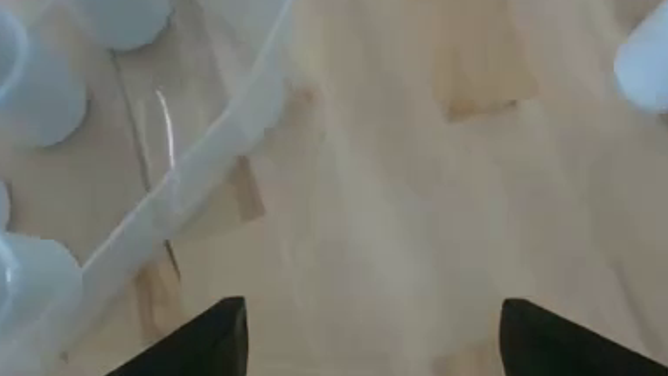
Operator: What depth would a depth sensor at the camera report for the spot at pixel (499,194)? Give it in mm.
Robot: 258 mm
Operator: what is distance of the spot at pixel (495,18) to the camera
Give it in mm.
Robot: 275 mm
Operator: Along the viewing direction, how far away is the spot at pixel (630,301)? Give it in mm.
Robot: 249 mm
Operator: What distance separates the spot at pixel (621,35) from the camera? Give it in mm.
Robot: 273 mm
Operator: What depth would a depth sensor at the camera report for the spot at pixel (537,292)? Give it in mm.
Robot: 249 mm
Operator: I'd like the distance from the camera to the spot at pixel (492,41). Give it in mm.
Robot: 273 mm
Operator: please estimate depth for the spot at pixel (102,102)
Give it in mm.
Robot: 266 mm
